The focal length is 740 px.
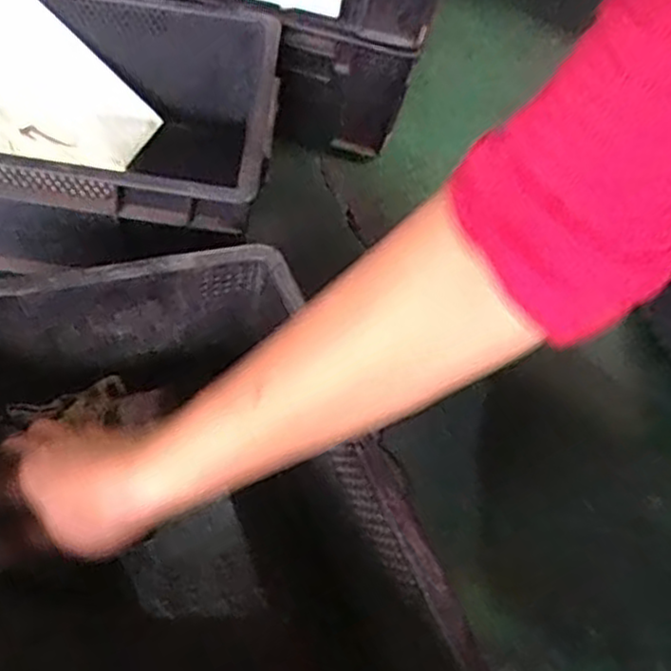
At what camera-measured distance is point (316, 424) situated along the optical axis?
1.157 feet

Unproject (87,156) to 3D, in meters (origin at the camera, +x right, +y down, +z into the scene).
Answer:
(-0.232, -0.163, 0.666)

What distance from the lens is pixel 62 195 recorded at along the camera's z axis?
51.0 cm

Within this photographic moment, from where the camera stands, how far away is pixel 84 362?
47.5 cm

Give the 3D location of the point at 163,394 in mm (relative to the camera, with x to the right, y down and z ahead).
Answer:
(-117, 40, 477)

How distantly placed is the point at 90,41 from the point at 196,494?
19.14 inches

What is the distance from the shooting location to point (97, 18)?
0.657 m

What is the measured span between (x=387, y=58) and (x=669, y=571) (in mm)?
471

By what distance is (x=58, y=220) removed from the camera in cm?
52.3

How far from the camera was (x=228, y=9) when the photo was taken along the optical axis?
67.8cm

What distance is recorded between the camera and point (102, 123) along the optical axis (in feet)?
2.215

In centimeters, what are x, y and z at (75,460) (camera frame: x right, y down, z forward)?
(-13.5, 6.5, 35.8)

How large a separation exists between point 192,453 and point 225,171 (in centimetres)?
46.7

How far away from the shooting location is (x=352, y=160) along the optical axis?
754 mm

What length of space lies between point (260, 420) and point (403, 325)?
7.8 centimetres

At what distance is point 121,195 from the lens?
19.95 inches
